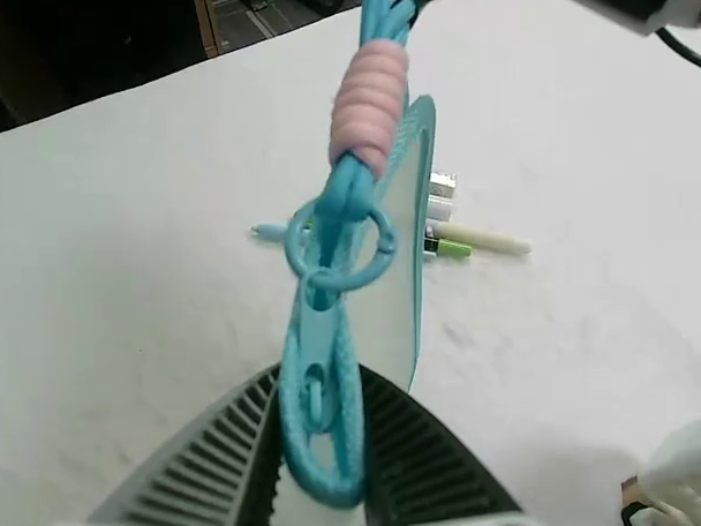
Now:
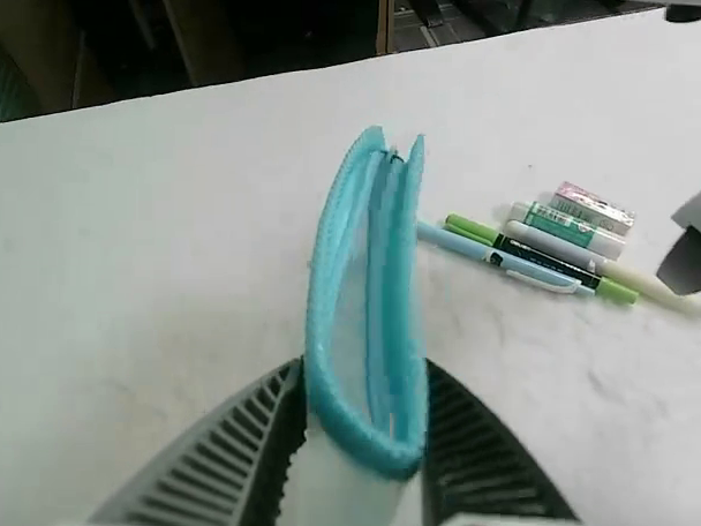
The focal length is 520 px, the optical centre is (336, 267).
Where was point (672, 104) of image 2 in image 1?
[473, 68]
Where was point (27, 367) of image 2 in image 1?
out of view
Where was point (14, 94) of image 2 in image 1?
out of view
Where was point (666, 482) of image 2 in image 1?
[522, 403]
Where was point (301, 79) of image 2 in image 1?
[124, 98]
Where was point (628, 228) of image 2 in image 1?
[453, 190]
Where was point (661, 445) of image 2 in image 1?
[512, 373]
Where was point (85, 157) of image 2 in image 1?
out of view
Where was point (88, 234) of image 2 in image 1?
out of view
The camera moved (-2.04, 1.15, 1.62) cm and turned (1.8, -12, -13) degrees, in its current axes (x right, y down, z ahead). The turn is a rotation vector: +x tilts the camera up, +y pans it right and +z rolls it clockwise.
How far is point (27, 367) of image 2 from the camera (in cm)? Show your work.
In image 1: out of view, so can't triangulate
Estimated depth ≈ 34.3 cm
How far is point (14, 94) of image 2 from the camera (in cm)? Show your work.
In image 1: out of view, so can't triangulate
Estimated depth ≈ 108.9 cm
